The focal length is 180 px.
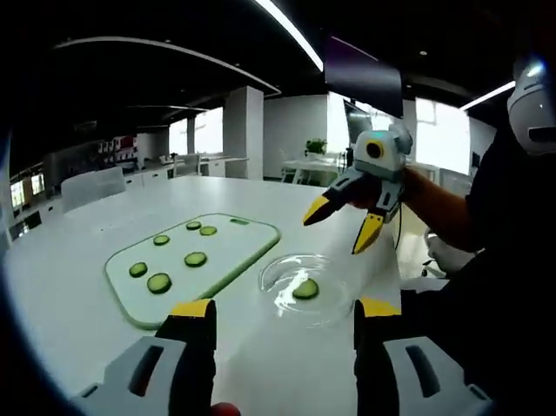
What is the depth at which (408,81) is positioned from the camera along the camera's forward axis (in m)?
2.50

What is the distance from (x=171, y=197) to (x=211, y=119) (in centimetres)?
555.2

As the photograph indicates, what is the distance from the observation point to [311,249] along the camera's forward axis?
0.931ft

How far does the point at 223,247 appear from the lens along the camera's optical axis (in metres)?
0.28

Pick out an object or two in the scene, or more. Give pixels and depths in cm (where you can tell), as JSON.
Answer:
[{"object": "pale green cutting board", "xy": [231, 257], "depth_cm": 24.9}, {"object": "clear petri dish", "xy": [311, 288]}]

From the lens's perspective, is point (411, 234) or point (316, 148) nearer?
point (411, 234)

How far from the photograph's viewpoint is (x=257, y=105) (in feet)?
13.90

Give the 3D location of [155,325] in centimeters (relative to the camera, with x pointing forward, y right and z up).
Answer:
(12.2, -12.1, -11.3)

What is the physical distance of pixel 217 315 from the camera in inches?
6.08

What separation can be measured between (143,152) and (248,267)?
667.0cm

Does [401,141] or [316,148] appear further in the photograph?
[316,148]

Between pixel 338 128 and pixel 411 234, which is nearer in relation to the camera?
pixel 411 234

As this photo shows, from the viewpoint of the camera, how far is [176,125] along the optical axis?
17.867ft

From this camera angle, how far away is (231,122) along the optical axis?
4281 millimetres

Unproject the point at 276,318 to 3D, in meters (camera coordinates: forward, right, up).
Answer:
(0.156, -0.003, -0.107)

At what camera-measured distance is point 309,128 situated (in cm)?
456.6

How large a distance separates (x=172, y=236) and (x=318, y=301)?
0.28 meters

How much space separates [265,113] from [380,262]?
18.424ft
